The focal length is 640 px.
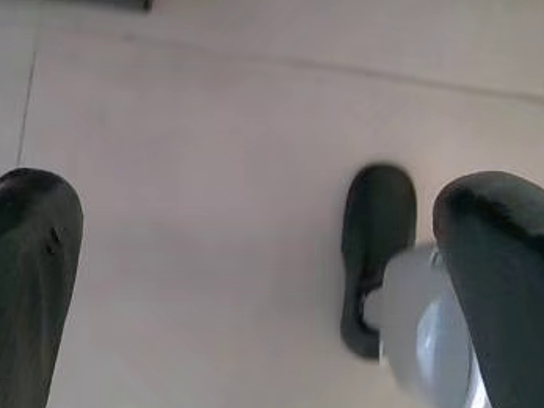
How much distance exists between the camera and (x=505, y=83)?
0.627m

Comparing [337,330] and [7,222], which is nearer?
[7,222]

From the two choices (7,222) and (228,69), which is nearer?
(7,222)

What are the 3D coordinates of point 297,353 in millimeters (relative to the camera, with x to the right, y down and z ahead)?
(24, 151, 655)

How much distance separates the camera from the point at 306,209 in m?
0.647

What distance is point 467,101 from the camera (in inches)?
24.67

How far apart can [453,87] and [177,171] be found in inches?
11.13

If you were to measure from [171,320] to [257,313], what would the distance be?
89 mm

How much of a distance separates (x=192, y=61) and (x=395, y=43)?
20.0 centimetres

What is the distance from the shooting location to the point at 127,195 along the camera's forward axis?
0.646 meters

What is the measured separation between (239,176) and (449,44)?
0.240 meters

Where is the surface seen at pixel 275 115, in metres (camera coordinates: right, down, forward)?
(0.002, -0.088, 0.634)

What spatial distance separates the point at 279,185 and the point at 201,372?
20.7 centimetres

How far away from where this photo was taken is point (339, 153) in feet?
2.079

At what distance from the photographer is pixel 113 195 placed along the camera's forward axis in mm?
645

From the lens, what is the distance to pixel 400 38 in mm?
623

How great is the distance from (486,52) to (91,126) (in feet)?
1.299

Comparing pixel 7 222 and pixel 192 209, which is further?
pixel 192 209

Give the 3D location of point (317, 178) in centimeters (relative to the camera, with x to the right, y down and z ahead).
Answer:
(4.4, -2.6, 64.2)

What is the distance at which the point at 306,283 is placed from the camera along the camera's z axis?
65.2 centimetres

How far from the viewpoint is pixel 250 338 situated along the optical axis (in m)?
0.656
